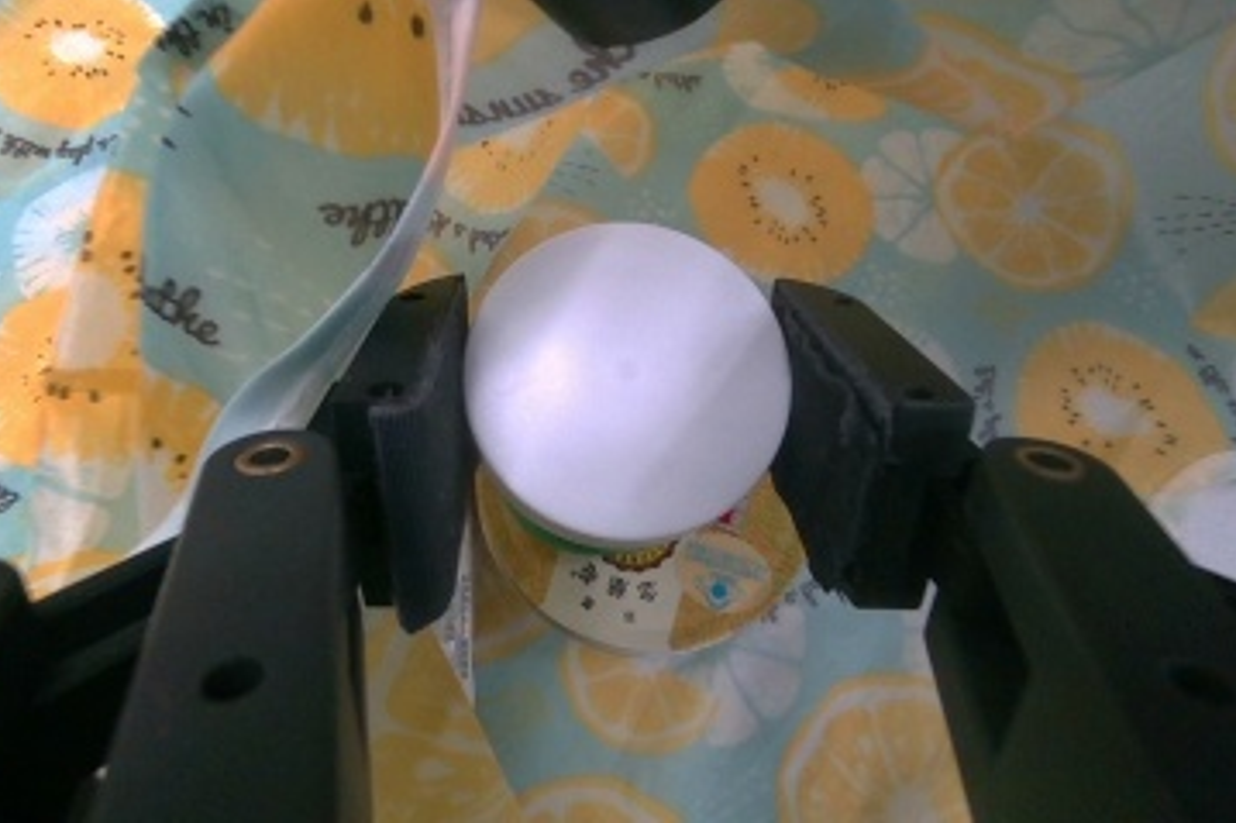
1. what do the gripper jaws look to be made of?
Probably plastic
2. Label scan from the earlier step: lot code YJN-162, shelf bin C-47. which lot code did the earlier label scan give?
The label scan gave lot code YJN-162.
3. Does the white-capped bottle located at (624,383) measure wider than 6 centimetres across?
Nope
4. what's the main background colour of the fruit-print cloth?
Light blue-green
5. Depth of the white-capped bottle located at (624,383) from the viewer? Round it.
8 centimetres
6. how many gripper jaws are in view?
Two
